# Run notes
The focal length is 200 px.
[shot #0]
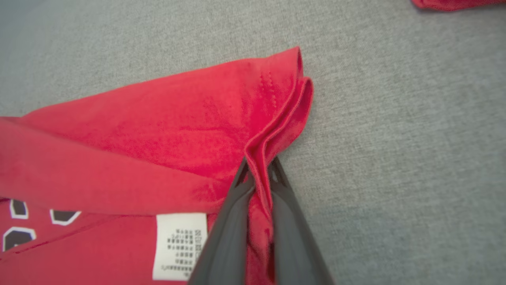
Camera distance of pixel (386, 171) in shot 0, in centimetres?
8.6
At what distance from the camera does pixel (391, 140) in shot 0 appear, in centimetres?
8.9
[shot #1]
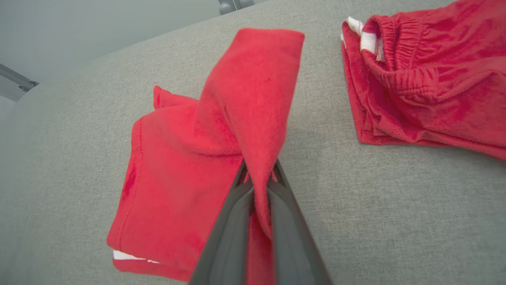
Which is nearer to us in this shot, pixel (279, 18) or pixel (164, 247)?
pixel (164, 247)
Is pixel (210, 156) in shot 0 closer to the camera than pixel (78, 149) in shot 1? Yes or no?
Yes
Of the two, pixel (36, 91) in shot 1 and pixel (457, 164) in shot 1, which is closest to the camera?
pixel (457, 164) in shot 1
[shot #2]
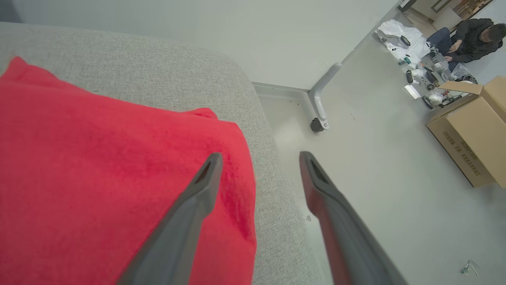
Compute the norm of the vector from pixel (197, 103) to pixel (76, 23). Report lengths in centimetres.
44.5
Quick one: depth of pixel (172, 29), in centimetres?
51.0
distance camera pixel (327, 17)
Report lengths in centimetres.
61.8
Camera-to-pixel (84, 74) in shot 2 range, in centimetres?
20.7
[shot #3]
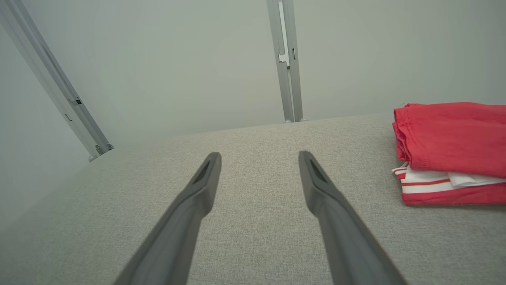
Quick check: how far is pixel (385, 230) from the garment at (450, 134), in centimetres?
15.2
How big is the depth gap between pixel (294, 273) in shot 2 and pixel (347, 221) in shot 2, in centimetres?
12.4
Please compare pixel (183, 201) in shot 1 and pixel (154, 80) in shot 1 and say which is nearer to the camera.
pixel (183, 201) in shot 1
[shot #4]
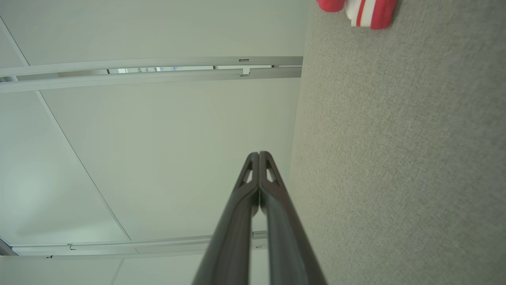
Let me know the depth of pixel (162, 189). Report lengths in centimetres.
95.0
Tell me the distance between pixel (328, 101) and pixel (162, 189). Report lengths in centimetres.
91.9
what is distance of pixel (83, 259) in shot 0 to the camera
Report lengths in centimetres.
10.3
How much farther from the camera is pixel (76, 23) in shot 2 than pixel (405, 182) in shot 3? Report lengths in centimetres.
20.6
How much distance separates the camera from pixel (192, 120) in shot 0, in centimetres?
10.7
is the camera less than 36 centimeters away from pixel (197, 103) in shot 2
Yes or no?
Yes
